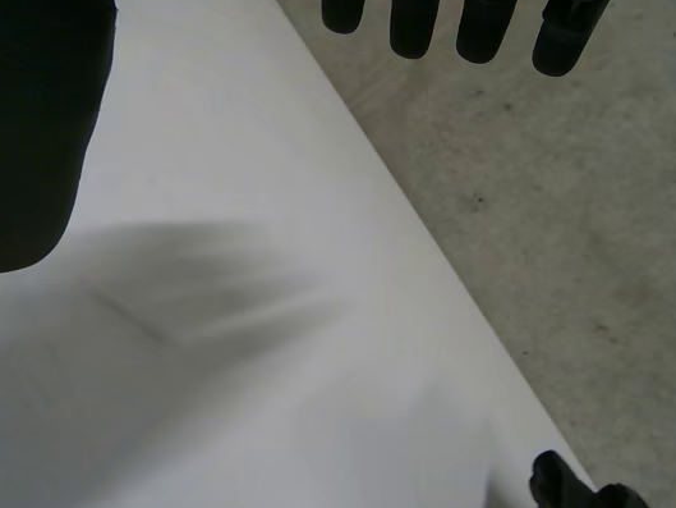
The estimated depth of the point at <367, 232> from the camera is 47.7 cm.
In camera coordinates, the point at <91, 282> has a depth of 20.1 cm.
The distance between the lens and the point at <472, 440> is 39.8 cm.
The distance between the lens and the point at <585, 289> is 59.6 cm.
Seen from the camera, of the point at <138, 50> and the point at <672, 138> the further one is the point at <672, 138>.
